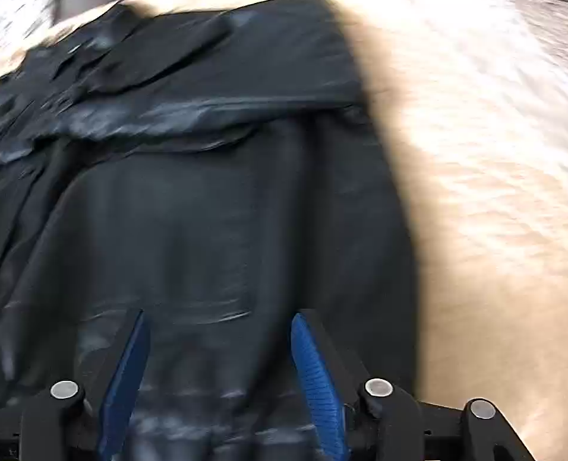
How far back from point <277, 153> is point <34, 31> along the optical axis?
About 0.185 meters.
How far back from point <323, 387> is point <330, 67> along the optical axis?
About 0.185 meters.
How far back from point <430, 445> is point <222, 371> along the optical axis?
About 0.082 meters.
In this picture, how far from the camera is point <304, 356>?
About 0.101 meters.
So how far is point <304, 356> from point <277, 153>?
About 0.152 meters.
